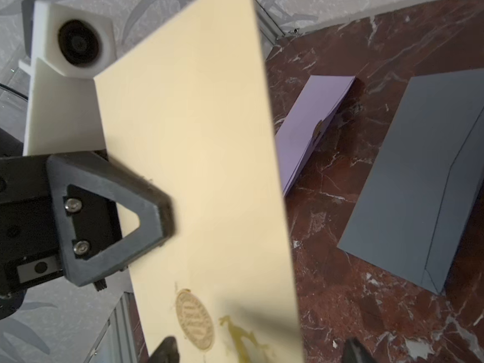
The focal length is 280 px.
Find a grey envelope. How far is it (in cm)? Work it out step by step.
Position in the image: (429, 179)
Edges: (388, 271), (466, 70)
Span in pixels = sqrt((466 - 388)^2 + (271 - 70)^2) = 216 px
True span: about 22.0 cm
Distance from the camera = focal length * true span / span in pixels = 280 * 22.0 / 216 = 28.5 cm
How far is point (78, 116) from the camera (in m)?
0.155
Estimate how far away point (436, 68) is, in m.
0.333
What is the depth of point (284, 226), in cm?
7.9
